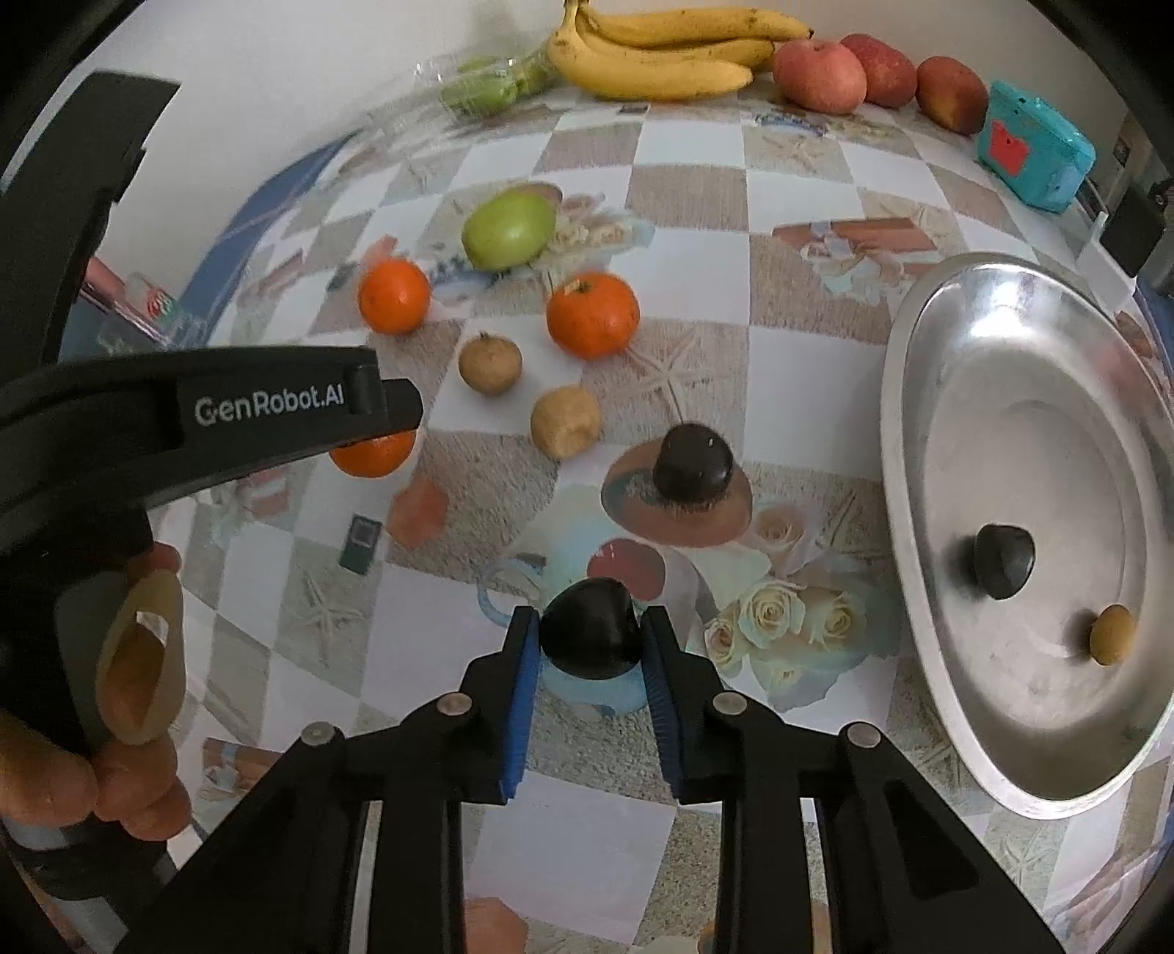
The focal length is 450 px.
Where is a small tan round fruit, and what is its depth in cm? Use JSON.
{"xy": [564, 419], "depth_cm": 15.3}
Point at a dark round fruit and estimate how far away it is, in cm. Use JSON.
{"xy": [588, 630], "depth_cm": 10.9}
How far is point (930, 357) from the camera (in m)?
0.130
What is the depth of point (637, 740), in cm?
13.6
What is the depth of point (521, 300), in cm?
20.2
